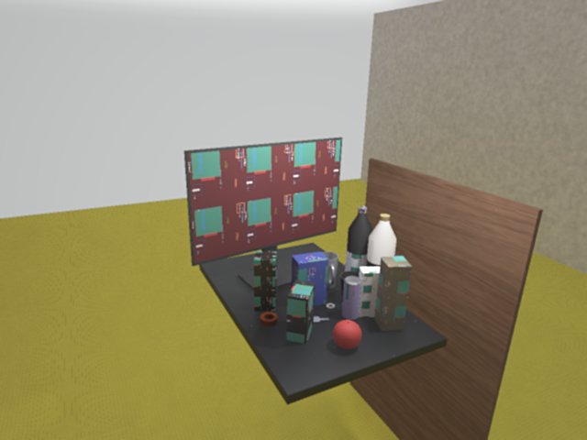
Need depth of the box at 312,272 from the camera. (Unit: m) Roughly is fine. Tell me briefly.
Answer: 1.3 m, roughly.
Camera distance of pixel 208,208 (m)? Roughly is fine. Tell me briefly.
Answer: The camera is 1.3 m from pixel 208,208.
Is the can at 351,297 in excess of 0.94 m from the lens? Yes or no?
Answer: Yes
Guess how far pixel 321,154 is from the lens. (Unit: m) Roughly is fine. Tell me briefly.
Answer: About 1.5 m from the camera.
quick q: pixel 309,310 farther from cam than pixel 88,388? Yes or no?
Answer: No
